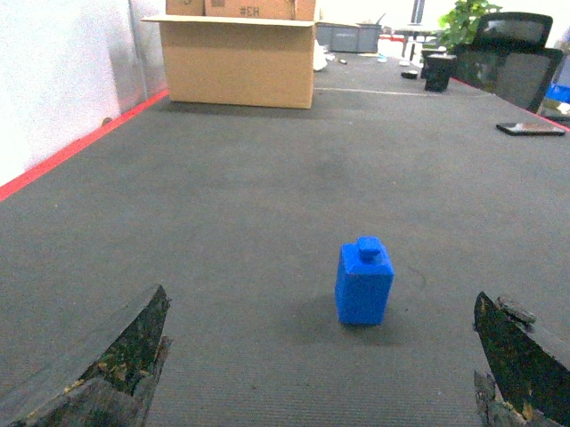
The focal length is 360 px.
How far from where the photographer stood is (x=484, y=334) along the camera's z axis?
0.316 ft

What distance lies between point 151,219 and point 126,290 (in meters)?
0.160

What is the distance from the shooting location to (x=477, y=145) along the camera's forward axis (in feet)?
2.991

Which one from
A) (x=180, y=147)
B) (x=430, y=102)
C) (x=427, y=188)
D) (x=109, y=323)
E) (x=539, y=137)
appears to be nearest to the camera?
(x=109, y=323)

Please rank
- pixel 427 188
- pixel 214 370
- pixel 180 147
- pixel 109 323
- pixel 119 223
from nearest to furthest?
pixel 109 323, pixel 214 370, pixel 119 223, pixel 427 188, pixel 180 147

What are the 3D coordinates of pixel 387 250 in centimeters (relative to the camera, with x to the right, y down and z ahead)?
(12.6, 3.8, 48.9)

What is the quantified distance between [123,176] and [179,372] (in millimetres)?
468

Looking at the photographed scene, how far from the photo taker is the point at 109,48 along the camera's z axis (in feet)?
3.149

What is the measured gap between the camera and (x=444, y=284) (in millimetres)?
431

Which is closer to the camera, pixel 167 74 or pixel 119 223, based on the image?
pixel 119 223

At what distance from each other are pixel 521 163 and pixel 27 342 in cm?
93.8

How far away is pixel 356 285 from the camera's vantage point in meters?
0.343

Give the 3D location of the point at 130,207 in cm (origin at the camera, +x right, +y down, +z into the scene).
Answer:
(-26.1, -2.3, 57.1)

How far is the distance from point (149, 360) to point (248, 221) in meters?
0.460

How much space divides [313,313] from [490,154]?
0.705 m

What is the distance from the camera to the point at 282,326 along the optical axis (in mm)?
367

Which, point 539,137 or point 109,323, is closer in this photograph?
point 109,323

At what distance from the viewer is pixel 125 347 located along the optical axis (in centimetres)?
7.7

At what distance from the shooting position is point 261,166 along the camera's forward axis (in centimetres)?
73.0

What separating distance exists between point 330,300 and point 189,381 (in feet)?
0.548

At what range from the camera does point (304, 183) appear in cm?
66.8

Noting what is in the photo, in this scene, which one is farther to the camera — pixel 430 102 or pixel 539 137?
pixel 430 102

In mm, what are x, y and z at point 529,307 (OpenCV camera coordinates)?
(264, 96, 404)
